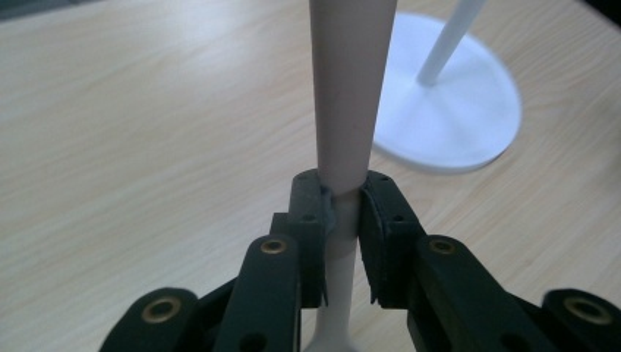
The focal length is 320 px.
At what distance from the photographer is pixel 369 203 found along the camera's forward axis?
0.297 feet

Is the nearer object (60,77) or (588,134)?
(60,77)

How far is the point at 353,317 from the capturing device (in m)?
0.230

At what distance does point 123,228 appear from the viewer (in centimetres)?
23.5

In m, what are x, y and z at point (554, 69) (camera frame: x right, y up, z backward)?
(0.301, 0.132, -0.390)

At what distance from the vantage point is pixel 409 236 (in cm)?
7.7

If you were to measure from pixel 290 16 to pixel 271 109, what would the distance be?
0.138 metres

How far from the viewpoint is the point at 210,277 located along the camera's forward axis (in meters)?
0.227

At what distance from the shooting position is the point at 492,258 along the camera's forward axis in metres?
0.265

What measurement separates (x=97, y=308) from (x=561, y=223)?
1.261ft

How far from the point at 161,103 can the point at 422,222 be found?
25.5cm

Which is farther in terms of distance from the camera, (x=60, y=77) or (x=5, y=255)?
(x=60, y=77)

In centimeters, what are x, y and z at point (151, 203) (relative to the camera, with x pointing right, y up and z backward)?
(-12.4, -2.1, -24.6)

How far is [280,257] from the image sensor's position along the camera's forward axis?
68 millimetres

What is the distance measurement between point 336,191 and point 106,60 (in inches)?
12.30

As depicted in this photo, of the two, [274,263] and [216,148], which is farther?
[216,148]

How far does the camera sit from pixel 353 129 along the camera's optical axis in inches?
3.27

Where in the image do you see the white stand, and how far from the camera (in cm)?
(457, 116), 31.7 cm
